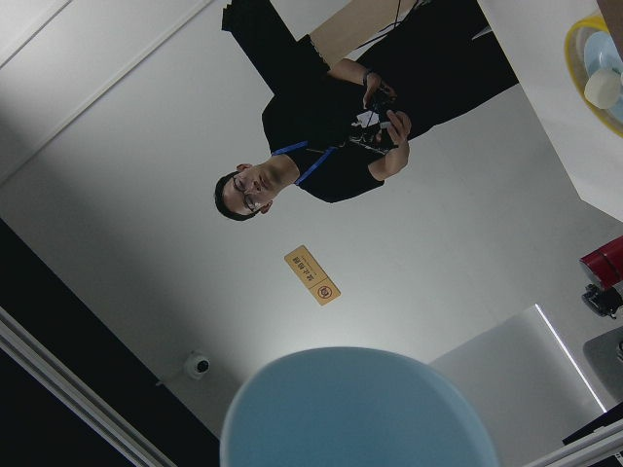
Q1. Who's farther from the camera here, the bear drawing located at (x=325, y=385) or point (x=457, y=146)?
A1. I don't see any bear drawing in this image.

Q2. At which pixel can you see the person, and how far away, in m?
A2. (x=311, y=146), 1.20 meters

